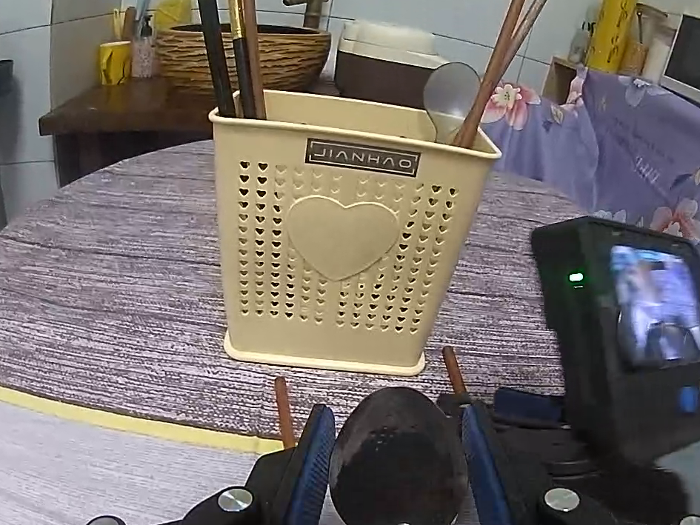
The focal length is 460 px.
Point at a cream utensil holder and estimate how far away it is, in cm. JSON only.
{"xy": [347, 214], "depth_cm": 22.0}
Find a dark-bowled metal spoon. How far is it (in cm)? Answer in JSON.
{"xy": [396, 468], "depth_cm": 10.9}
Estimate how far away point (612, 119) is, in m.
0.99
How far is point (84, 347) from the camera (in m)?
0.25
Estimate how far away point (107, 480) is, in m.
0.18
